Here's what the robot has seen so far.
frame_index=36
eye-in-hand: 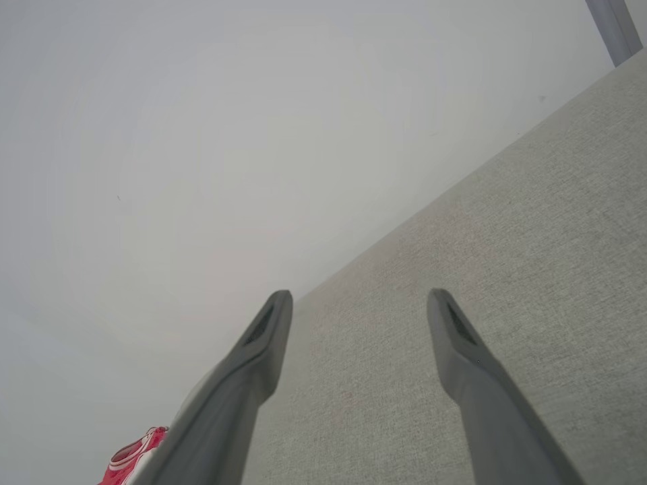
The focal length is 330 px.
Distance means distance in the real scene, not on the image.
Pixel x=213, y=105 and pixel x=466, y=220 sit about 44.2 cm from each other.
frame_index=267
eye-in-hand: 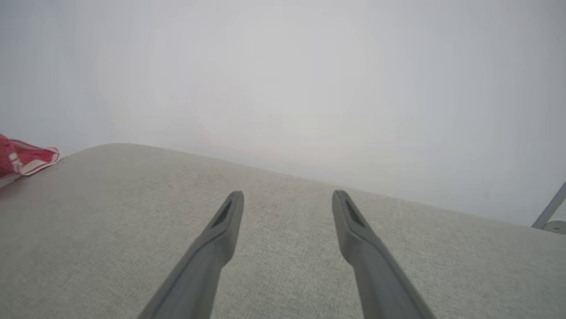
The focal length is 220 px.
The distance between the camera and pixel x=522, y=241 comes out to 25.0 cm.
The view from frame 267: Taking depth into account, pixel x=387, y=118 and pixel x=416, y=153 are 9.0 cm apart.
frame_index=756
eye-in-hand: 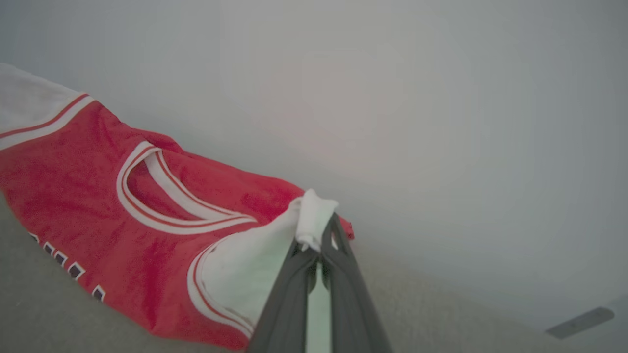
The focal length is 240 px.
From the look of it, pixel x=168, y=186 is 26.4 cm from the camera.
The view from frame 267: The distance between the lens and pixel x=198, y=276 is 6.7 cm.
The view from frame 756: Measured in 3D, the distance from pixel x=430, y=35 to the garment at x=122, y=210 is 36.5 cm.
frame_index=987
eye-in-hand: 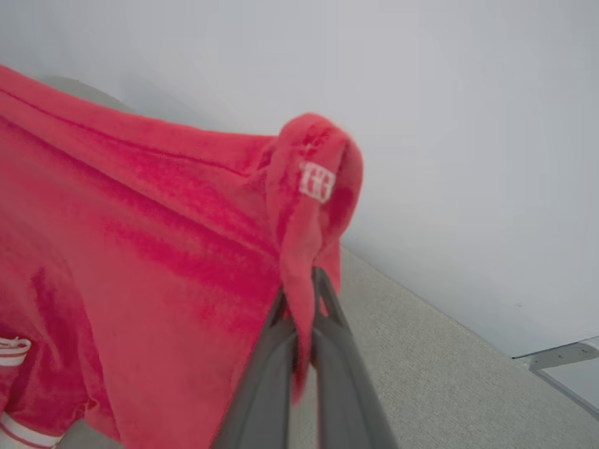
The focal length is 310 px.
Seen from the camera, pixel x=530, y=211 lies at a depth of 38.0 cm.
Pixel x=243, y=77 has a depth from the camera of 43.6 cm.
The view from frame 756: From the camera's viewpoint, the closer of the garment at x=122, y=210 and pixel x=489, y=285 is the garment at x=122, y=210.
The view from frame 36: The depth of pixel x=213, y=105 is 55.3 cm.
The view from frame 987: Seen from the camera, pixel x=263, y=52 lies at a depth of 39.3 cm.
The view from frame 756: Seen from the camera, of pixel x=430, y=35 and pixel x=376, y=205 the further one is pixel x=376, y=205.
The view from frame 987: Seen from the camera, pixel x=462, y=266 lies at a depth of 46.9 cm.
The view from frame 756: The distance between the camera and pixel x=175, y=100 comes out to 40.8 cm.
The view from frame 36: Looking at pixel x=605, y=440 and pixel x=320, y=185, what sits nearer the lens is pixel x=605, y=440.
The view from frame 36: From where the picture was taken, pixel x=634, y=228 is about 18.7 cm away.
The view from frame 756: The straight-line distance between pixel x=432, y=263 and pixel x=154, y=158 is 44.2 cm.
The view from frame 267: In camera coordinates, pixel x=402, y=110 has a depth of 40.3 cm.
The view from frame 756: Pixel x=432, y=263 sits 41.5 cm from the camera.
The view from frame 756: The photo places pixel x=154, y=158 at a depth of 27.2 cm.
